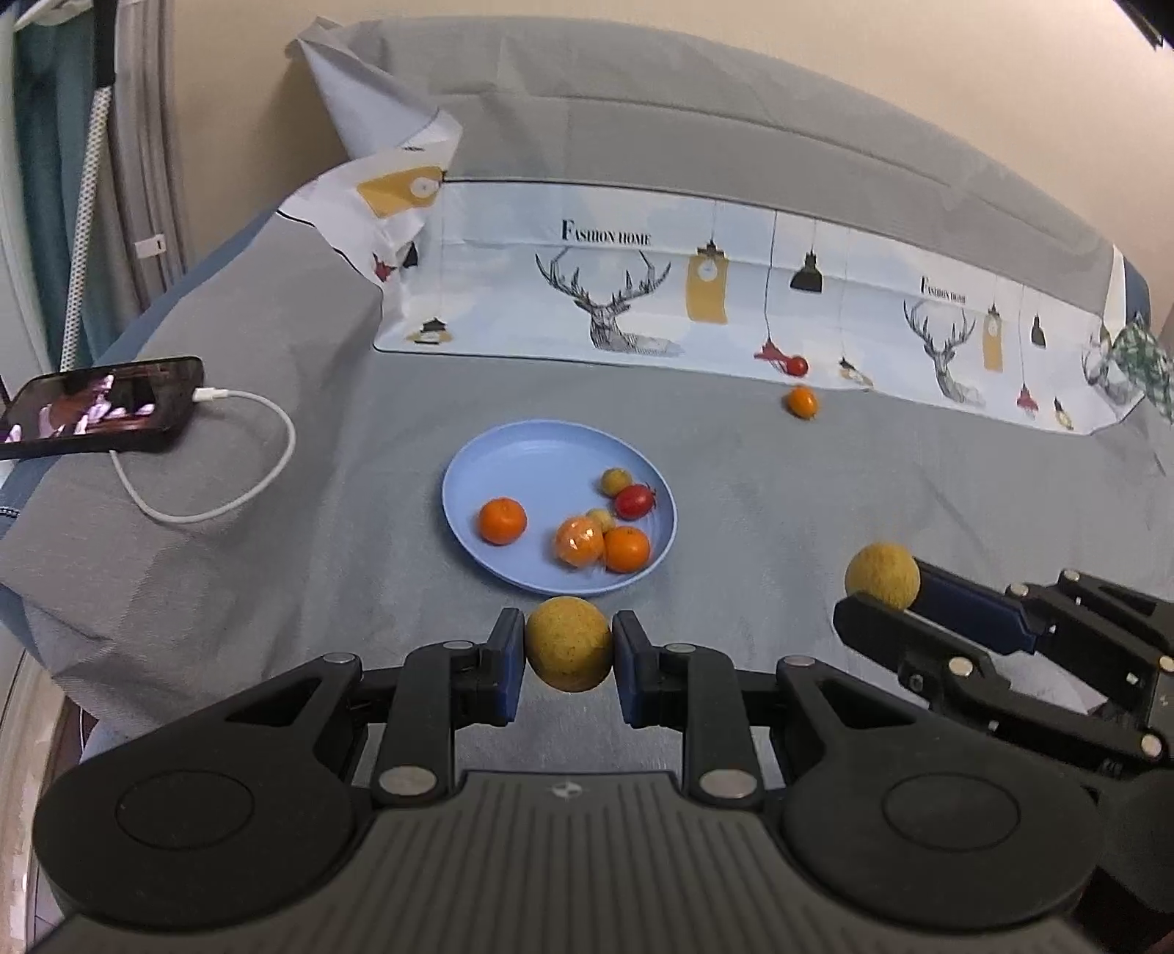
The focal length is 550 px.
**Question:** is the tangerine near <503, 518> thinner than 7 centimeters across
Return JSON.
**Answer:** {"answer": true}

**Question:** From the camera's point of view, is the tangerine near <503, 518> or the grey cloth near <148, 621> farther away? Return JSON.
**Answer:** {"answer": "tangerine"}

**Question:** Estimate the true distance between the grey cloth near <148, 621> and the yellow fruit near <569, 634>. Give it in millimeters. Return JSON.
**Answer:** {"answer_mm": 210}

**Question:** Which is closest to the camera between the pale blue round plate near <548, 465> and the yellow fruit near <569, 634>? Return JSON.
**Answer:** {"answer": "yellow fruit"}

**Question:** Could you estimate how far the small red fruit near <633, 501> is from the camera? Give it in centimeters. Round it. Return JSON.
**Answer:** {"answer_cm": 46}

